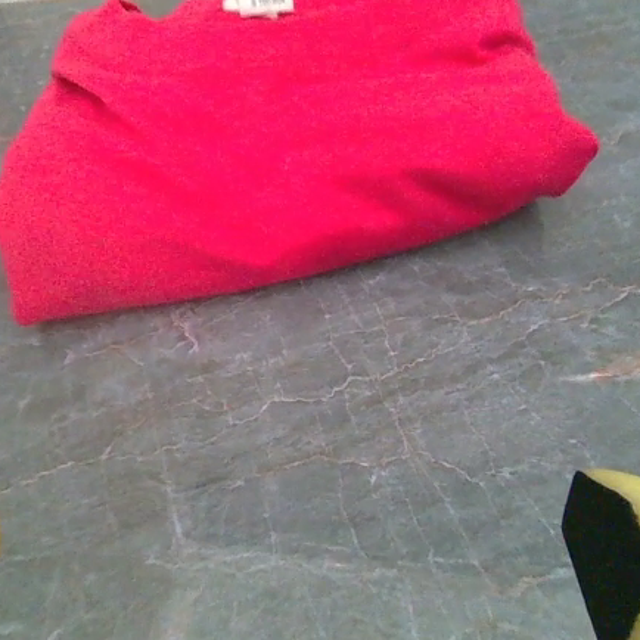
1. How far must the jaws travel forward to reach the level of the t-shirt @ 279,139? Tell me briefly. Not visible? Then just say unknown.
About 6.1 in, forward only.
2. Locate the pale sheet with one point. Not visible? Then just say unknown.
unknown
